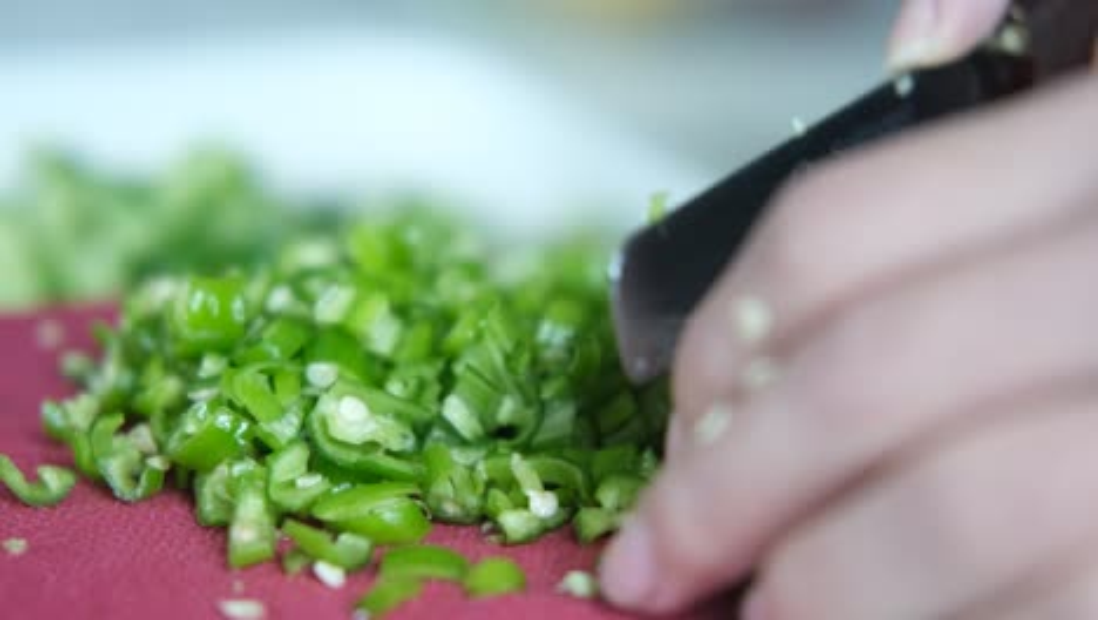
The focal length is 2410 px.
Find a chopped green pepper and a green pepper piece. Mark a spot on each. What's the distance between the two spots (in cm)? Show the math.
Chopped green pepper: at (423, 564), depth ≈ 26.2 cm
Green pepper piece: at (376, 513), depth ≈ 27.1 cm
Gap across the image ≈ 0.8 cm
Depth gap = 27.1 - 26.2 = 0.9 cm
Distance = sqrt(gap across the image^2 + depth gap^2) = sqrt(0.8^2 + 0.9^2) = 1.2 cm
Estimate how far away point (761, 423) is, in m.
0.228
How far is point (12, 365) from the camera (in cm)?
36.1
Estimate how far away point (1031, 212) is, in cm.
22.5
